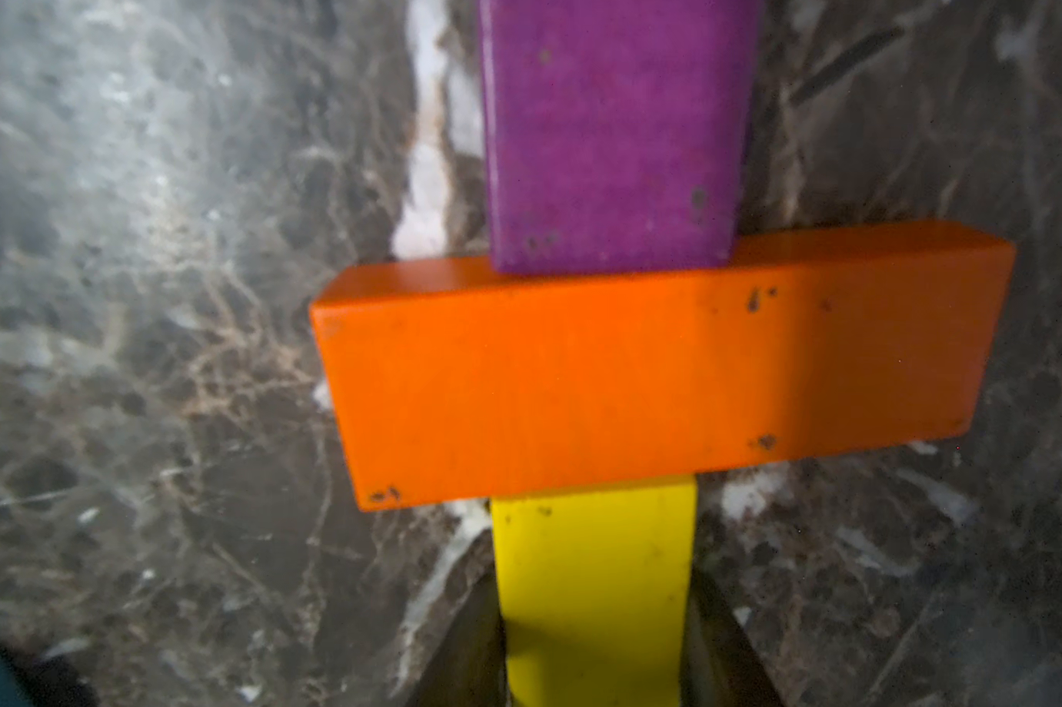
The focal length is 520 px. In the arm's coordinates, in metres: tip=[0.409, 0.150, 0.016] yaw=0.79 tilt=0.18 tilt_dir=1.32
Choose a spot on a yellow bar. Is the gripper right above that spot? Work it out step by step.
Yellow bar: at (594, 609)
Where the gripper would land: (588, 596)
Offset right in the picture ≈ -0.001 m
Offset up in the picture ≈ 0.011 m (measured parallel to the ground, though from here the point appears below the landing spot)
Picture right, in the arm's axes = (cos(yaw), sin(yaw)) = (cos(0.79), sin(0.79)) = (0.704, 0.710)
Picture up, in the arm's axes = (-sin(yaw), cos(yaw)) = (-0.710, 0.704)
Move = offset right × picture right + offset up × picture up = -0.001 × (0.704, 0.710) + 0.011 × (-0.710, 0.704) = (-0.009, 0.007) m
Goal = tip + move = (0.409, 0.150) + (-0.009, 0.007) = (0.400, 0.157) m
Length of the move = √((-0.009)² + 0.007²) = 0.011 m
Lined up (within 0.02 m)? 0.011 < 0.02, so yes
